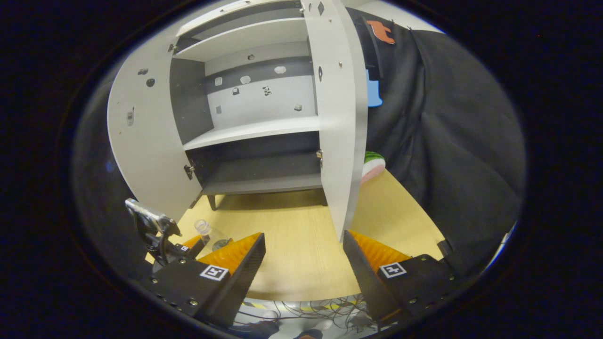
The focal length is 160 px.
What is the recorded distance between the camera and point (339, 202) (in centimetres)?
27.5

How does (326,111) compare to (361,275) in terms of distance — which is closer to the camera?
(361,275)

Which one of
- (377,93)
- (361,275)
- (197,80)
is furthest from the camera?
(377,93)

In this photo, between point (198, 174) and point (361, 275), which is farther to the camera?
point (198, 174)

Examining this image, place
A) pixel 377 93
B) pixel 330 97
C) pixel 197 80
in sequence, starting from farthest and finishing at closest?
pixel 377 93 → pixel 197 80 → pixel 330 97

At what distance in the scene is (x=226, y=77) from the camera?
1.573 ft

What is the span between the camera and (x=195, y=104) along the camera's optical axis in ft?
1.459

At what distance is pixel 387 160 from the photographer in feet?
2.595

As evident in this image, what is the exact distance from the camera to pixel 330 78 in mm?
203

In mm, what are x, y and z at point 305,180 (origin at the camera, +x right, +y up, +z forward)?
(14, -27, 509)

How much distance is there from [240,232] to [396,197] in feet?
2.074

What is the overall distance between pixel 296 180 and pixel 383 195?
372mm

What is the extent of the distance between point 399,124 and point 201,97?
3.320ft

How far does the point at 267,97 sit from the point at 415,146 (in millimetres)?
895

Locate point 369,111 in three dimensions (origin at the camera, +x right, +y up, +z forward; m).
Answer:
(0.346, 0.357, 0.655)

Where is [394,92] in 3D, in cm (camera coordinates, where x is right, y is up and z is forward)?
(48.6, 48.6, 56.8)

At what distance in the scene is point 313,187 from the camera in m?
0.480

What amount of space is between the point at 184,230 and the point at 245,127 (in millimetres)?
557

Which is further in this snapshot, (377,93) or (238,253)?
(377,93)

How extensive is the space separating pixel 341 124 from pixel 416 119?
800 mm

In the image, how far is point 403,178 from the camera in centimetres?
85.2

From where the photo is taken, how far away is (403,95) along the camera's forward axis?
0.566 meters

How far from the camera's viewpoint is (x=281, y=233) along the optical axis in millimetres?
460
